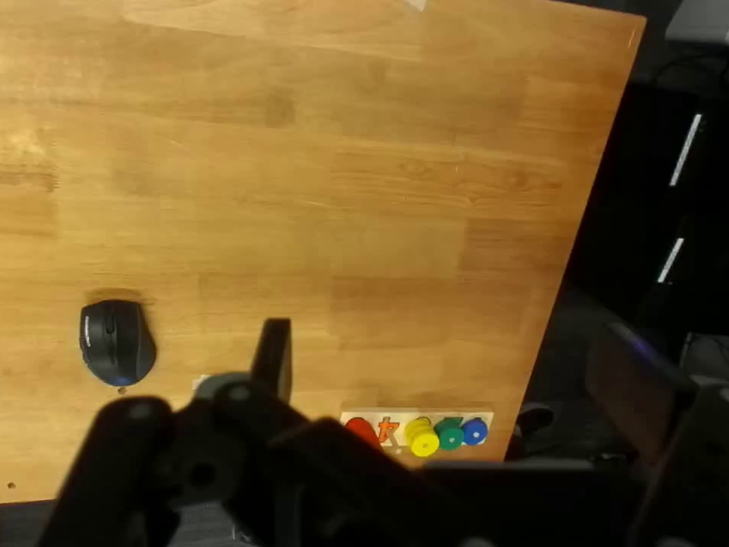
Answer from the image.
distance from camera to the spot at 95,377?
585 millimeters.
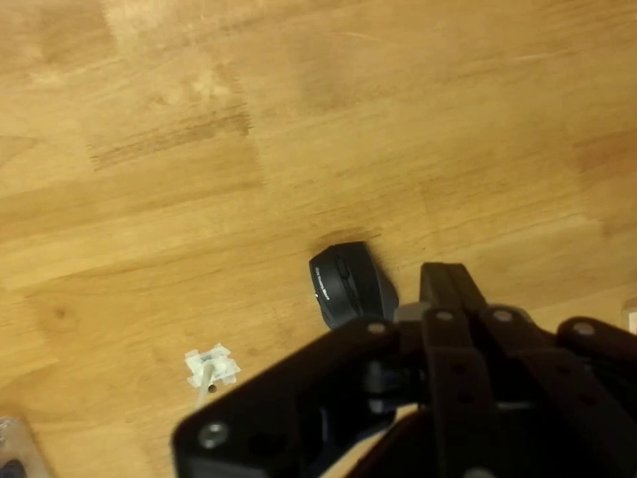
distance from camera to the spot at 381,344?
114 millimeters.
